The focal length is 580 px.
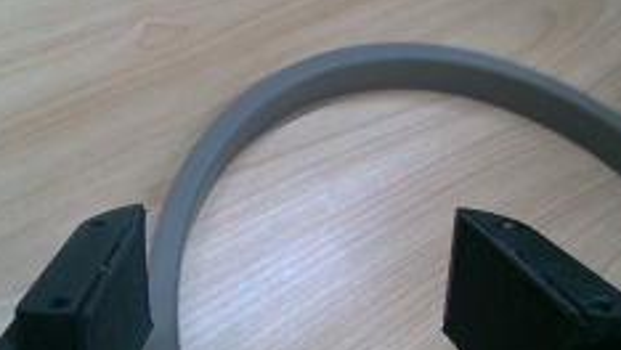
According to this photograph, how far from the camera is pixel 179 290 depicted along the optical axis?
152 millimetres

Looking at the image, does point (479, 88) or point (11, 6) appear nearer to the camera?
point (11, 6)

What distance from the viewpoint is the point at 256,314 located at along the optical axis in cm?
15.5

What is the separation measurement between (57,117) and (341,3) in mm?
127

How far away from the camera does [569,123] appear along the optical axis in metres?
0.232

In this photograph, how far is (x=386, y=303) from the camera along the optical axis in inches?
6.65

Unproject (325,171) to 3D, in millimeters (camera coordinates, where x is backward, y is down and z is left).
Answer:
(-191, -1, -4)

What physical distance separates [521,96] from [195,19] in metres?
0.127

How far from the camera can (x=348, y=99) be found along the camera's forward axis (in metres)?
0.214

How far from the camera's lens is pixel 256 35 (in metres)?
0.220

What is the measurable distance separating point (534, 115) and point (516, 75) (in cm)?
1.8

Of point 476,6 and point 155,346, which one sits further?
point 476,6

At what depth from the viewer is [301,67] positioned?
0.205m

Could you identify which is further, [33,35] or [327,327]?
[33,35]

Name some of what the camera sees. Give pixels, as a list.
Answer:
- flat grey plastic ring (378, 78)

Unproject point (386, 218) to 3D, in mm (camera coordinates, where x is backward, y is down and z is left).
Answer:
(-187, 14, -24)

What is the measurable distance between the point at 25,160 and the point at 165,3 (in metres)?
0.086

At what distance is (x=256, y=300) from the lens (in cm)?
15.7
